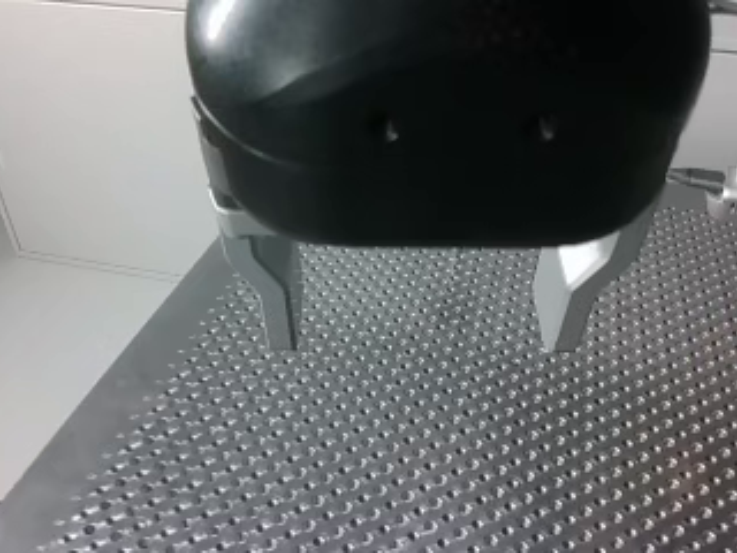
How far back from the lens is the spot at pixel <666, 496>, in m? 0.49 meters
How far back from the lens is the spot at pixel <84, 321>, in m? 1.75 meters
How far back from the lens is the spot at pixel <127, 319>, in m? 1.75 meters
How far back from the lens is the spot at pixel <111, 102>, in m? 1.59 meters
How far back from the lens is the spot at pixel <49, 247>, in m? 1.91 meters
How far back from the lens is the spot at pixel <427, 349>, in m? 0.62 meters
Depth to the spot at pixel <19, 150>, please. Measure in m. 1.74 meters
